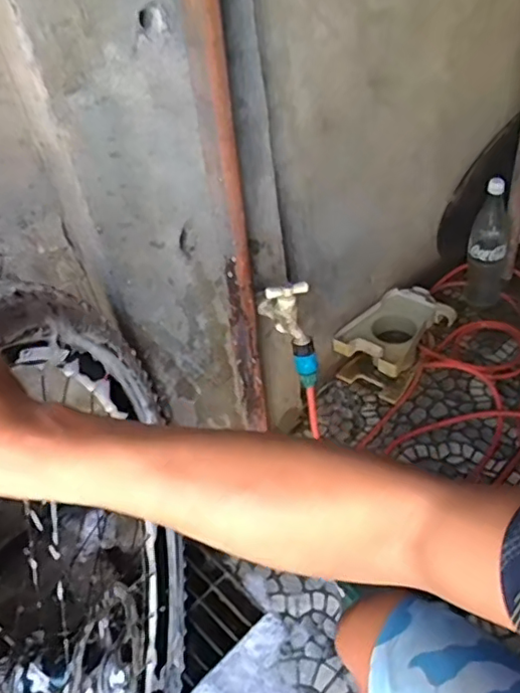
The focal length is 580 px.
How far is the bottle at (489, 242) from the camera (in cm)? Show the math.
Opposite edges: (496, 176), (479, 308)
True size ~ 30.6 cm
Size in pixels = sqrt((496 - 479)**2 + (308 - 176)**2) = 133 px
Distance from the camera = focal length * true size / size in pixels = 580 * 30.6 / 133 = 133.4 cm
